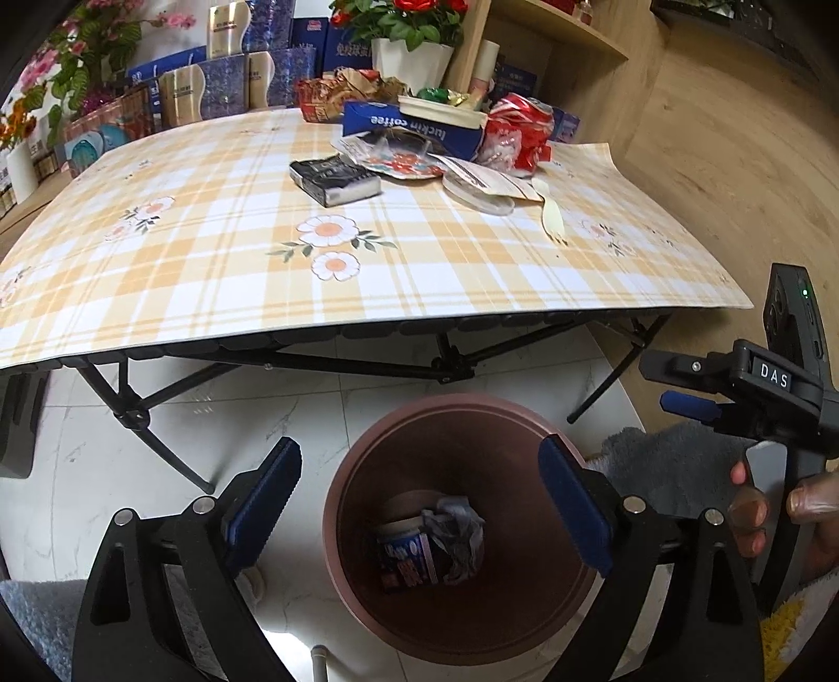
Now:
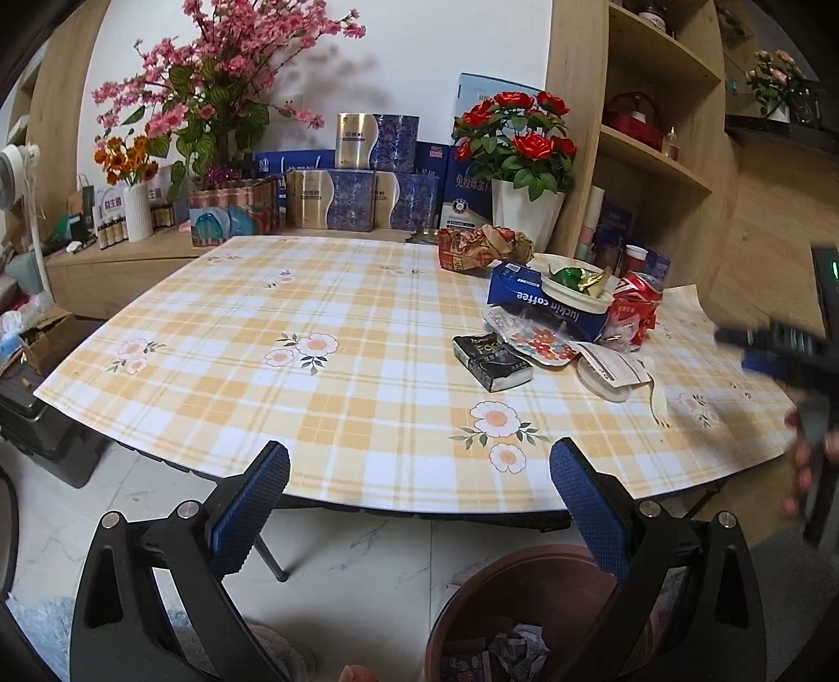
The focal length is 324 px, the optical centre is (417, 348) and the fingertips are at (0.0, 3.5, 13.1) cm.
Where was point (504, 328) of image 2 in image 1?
[357, 154]
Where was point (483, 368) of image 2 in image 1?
[317, 184]
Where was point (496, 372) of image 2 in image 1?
[329, 183]
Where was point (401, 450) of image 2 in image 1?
[209, 277]
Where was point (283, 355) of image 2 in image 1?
[122, 227]
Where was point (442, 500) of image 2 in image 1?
[243, 318]
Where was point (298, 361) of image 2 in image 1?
[133, 227]
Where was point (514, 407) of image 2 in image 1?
[353, 218]
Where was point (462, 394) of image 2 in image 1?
[292, 213]
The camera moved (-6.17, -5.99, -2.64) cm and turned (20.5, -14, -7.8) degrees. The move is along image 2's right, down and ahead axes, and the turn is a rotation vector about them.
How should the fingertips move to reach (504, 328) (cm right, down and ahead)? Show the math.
Same point in image 1: (357, 154)
Lens distortion: too large to triangulate
Depth by eye ~ 34.5 cm
Right of the camera ~ 9.5 cm
Down from the camera ~ -2.2 cm
From the fingertips = (right, down, depth) - fingertips = (9.5, -2.2, 34.5) - (0.0, 3.5, 13.1) = (9.5, -5.7, 21.4) cm
Between the fingers? no
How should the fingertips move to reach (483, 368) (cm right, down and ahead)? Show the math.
Same point in image 1: (317, 184)
Lens distortion: too large to triangulate
Depth by eye ~ 26.8 cm
Right of the camera = (x - centre x) * depth / focal length = (483 - 417) * 26.8 / 324 = 5.5 cm
Down from the camera = (y - centre y) * depth / focal length = (368 - 348) * 26.8 / 324 = 1.7 cm
From the fingertips = (right, down, depth) - fingertips = (5.5, 1.7, 26.8) - (0.0, 3.5, 13.1) = (5.5, -1.8, 13.7) cm
Between the fingers? no
